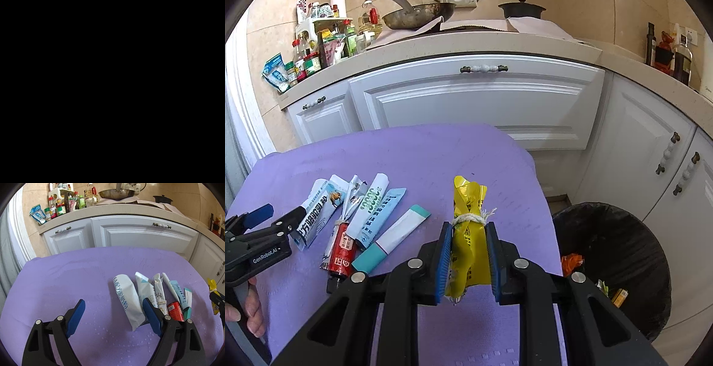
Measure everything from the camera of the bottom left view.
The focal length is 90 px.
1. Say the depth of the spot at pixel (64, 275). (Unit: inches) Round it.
It's roughly 8 inches from the lens.
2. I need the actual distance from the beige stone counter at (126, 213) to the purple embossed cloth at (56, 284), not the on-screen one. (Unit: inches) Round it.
Roughly 18 inches in a straight line.
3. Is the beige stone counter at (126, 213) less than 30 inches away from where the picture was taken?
yes
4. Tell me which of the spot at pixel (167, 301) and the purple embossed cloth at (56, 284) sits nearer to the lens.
The spot at pixel (167, 301), I think.
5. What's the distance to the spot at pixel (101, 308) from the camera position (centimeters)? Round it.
Its depth is about 14 centimeters.
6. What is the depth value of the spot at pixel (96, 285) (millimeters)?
Around 183 millimeters.
